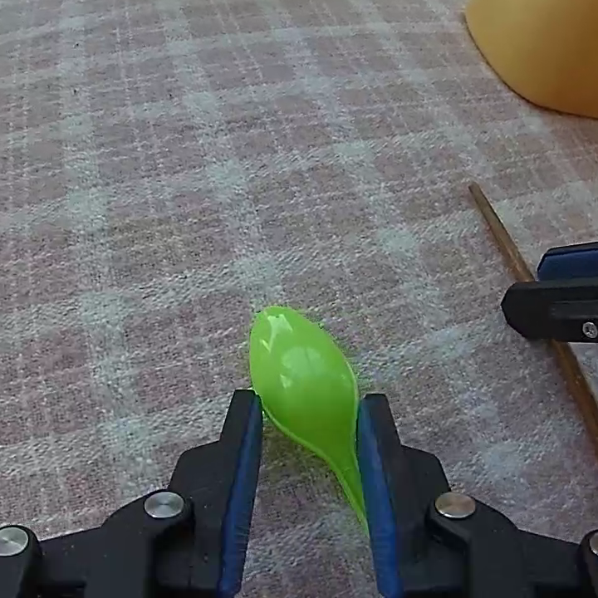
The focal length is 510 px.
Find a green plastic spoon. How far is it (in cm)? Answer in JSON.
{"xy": [304, 382], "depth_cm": 12.3}
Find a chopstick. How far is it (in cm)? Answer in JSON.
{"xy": [572, 370], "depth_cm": 15.2}
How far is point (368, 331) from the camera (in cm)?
15.1
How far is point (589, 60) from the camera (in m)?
0.192
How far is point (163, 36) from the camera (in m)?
0.207
